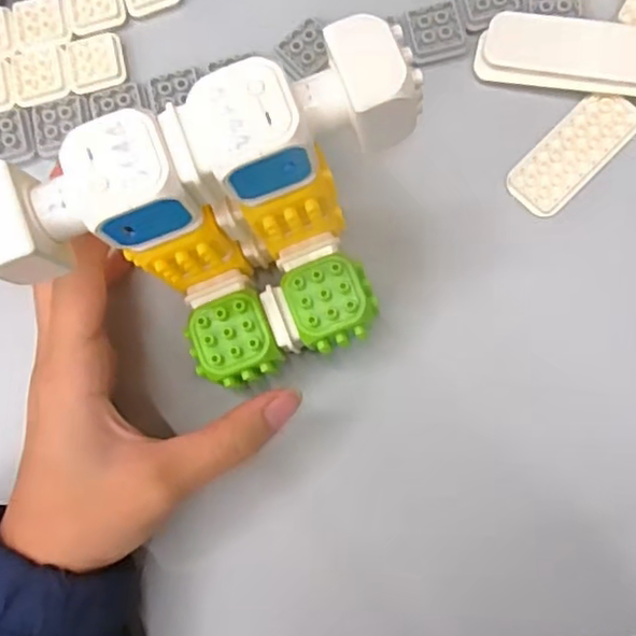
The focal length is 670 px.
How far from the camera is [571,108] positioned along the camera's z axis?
30.7cm

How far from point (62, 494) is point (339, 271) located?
0.131 meters

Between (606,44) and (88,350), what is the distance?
257mm

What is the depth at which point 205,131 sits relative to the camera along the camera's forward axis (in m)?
0.196

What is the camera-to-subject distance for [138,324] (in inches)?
12.39

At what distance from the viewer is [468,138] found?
0.313 m

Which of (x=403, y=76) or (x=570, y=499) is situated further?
(x=570, y=499)

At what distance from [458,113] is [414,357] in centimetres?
11.6

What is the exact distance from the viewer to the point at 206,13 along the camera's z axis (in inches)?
13.39

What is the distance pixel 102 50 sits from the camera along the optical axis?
0.334 m

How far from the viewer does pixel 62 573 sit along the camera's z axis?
0.247m

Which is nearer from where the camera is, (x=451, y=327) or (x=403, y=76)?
(x=403, y=76)

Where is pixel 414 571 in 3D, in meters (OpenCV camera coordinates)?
(0.042, 0.108, 0.283)

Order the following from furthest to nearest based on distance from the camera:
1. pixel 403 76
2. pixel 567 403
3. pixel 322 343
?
1. pixel 567 403
2. pixel 322 343
3. pixel 403 76

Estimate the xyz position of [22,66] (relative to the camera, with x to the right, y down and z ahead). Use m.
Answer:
(-0.144, -0.123, 0.337)

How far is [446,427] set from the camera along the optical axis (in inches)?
11.67

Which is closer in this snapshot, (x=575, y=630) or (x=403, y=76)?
(x=403, y=76)

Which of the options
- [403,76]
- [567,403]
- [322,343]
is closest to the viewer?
[403,76]

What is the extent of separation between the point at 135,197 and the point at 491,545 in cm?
20.2

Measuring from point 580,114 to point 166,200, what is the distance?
20.3cm

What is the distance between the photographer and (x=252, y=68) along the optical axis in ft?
0.646

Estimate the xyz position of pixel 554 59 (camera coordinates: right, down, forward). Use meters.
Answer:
(0.108, -0.117, 0.304)
